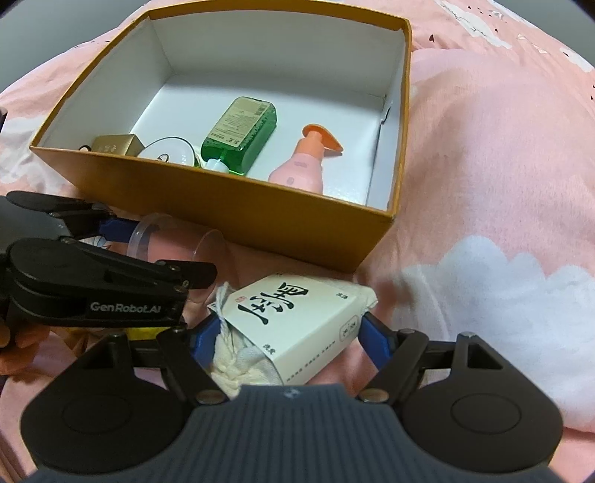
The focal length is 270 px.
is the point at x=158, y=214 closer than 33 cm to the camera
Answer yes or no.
Yes
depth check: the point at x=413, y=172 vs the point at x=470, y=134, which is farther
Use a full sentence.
Of the point at x=413, y=172 and the point at x=470, y=134, the one with the larger depth is the point at x=413, y=172.
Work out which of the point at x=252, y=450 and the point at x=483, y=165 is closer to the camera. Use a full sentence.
Of the point at x=252, y=450 and the point at x=483, y=165, the one in front from the camera's view is the point at x=252, y=450.
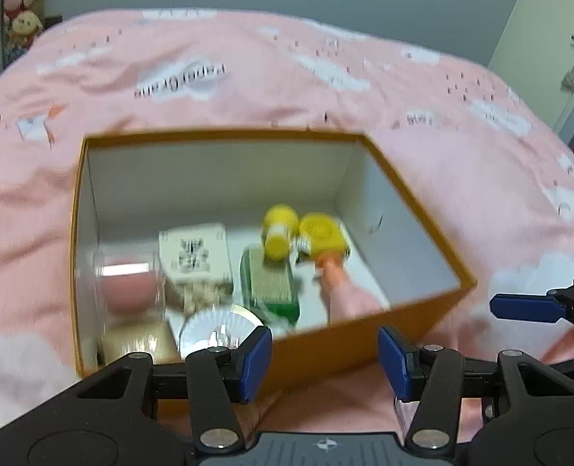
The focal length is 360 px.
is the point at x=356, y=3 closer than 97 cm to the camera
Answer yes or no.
No
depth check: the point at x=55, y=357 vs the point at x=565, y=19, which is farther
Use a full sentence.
Of the point at x=55, y=357 and the point at x=565, y=19, the one with the larger depth is the point at x=565, y=19.
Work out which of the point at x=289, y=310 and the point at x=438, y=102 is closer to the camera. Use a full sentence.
Of the point at x=289, y=310 and the point at x=438, y=102, the one in front from the camera's view is the point at x=289, y=310.
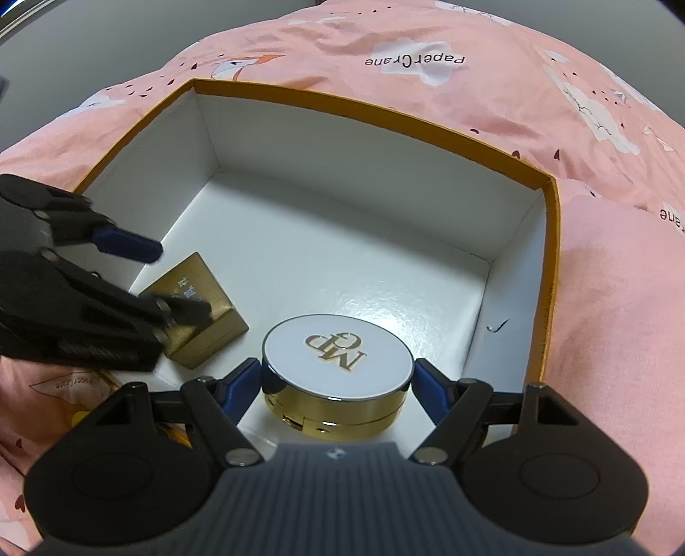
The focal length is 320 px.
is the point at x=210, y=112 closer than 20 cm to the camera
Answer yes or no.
No
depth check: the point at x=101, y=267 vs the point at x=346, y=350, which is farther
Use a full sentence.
Of the point at x=101, y=267 and the point at x=346, y=350, the one with the larger depth is the point at x=101, y=267.
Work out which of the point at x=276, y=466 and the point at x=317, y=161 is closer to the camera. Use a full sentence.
Of the point at x=276, y=466 and the point at x=317, y=161, the one in front from the camera's view is the point at x=276, y=466.
